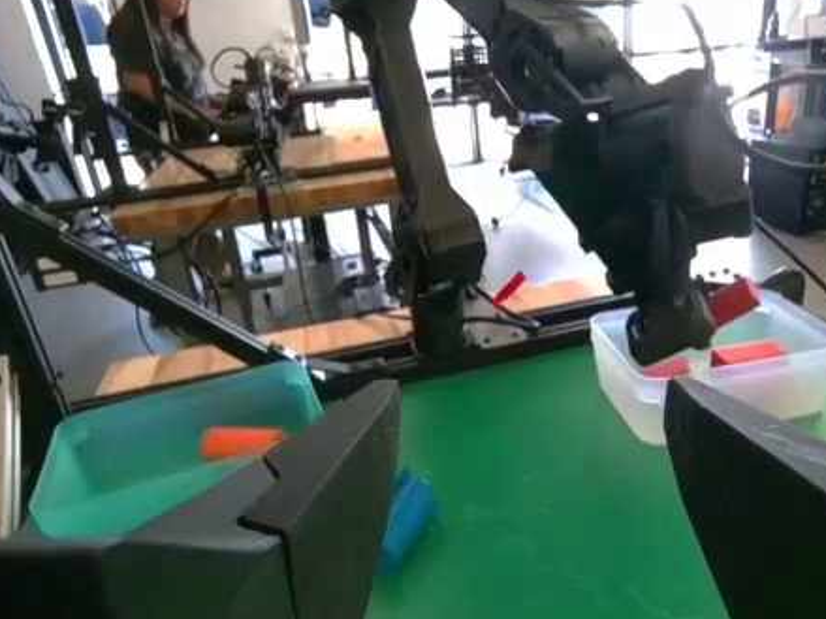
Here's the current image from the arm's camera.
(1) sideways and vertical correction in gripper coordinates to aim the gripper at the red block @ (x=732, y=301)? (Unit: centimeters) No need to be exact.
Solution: 17 to the right, 11 down
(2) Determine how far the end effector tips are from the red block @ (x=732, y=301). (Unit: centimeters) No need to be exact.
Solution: 40
